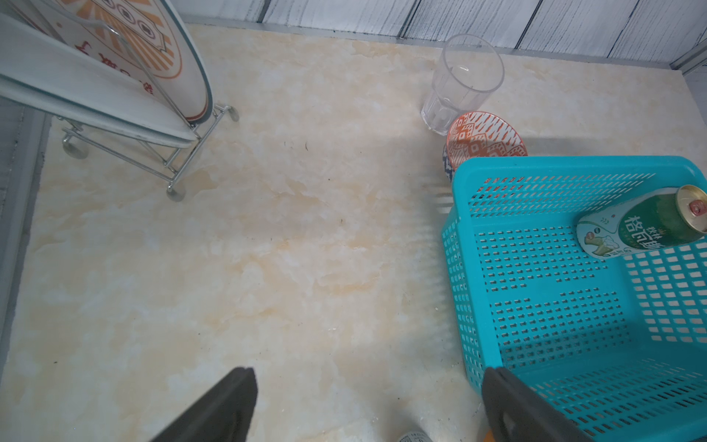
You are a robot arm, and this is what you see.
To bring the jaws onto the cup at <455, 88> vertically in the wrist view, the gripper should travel 10 cm up.
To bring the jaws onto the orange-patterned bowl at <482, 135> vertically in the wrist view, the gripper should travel 4 cm up.
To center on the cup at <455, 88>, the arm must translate right.
